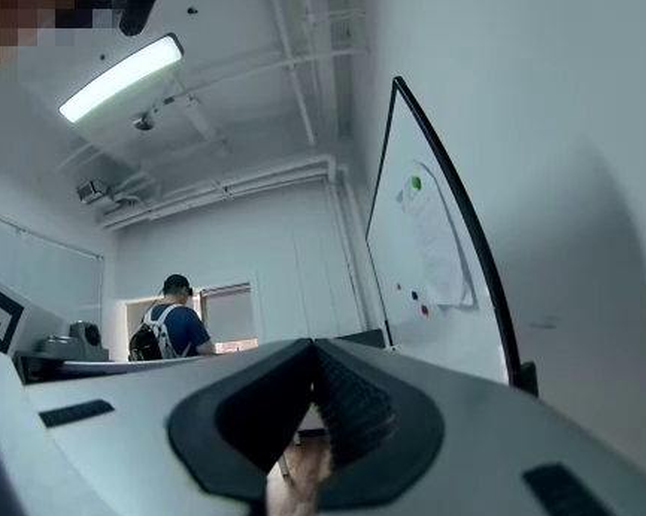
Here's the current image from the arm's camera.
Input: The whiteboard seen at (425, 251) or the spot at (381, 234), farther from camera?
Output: The more distant is the spot at (381, 234).
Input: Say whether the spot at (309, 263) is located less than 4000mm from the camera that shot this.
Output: yes
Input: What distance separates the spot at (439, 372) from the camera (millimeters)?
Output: Maybe 74mm.
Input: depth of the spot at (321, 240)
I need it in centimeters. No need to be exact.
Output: Estimated at 253cm.
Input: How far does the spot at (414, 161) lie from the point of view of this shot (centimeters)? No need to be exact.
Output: Looks like 45cm.
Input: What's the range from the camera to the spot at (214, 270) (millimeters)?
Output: Roughly 2577mm.
